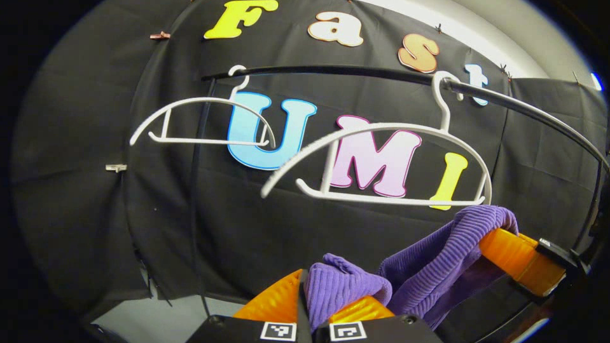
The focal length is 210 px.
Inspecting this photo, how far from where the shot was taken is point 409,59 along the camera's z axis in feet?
2.213

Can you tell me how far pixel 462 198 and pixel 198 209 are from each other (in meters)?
1.224

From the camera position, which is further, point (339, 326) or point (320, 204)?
point (320, 204)

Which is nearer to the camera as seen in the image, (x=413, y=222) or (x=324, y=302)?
(x=324, y=302)

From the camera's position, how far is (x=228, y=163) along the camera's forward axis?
755 mm

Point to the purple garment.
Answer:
[434, 258]

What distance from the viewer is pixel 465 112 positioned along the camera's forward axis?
68.0 centimetres

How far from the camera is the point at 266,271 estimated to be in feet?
2.684

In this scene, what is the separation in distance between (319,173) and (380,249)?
1.539 ft

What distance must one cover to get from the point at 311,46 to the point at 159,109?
730 mm

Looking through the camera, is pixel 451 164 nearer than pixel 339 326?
No

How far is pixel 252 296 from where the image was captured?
0.874 m

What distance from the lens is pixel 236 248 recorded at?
31.79 inches

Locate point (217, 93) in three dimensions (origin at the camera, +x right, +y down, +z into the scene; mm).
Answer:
(-353, -354, 706)

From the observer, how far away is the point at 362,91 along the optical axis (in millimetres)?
702

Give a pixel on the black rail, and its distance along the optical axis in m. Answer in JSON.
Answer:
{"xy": [351, 70], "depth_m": 0.259}

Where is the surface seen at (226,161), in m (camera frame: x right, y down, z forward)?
(-0.309, -0.045, 0.755)

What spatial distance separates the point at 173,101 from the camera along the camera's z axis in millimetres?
706

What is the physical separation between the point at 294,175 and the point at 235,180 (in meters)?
0.238
